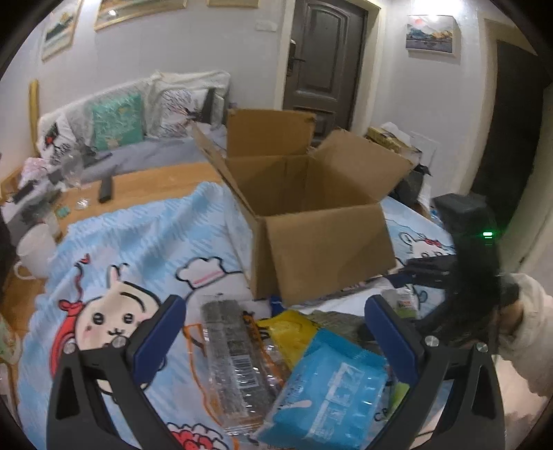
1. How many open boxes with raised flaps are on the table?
One
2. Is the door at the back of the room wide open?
No
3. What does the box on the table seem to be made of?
Cardboard
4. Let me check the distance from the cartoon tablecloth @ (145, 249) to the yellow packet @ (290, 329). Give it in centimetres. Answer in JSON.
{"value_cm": 21}
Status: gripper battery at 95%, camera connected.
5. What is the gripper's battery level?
95%
